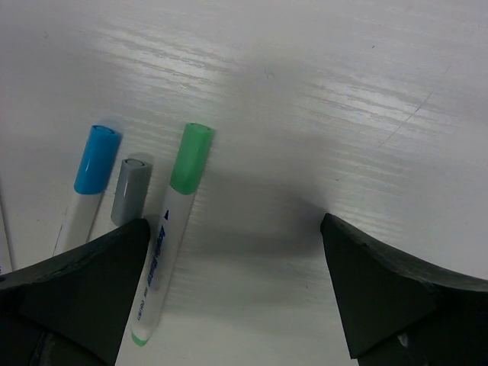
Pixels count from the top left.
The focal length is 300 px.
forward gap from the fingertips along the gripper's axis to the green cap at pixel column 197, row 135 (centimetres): 2
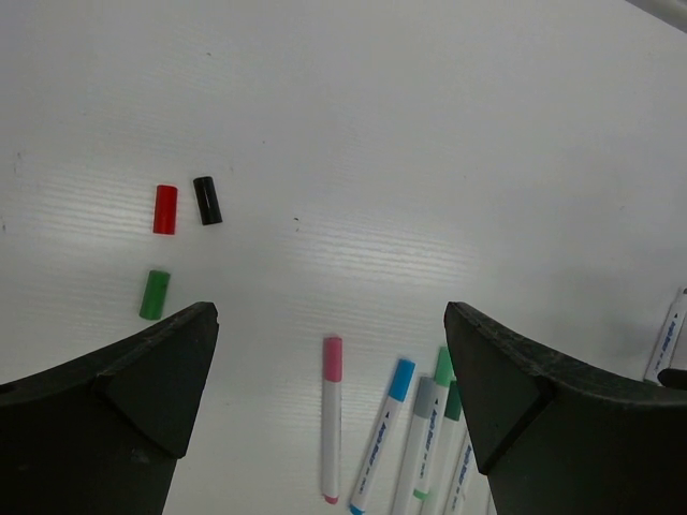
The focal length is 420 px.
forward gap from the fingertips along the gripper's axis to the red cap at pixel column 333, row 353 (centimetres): 6
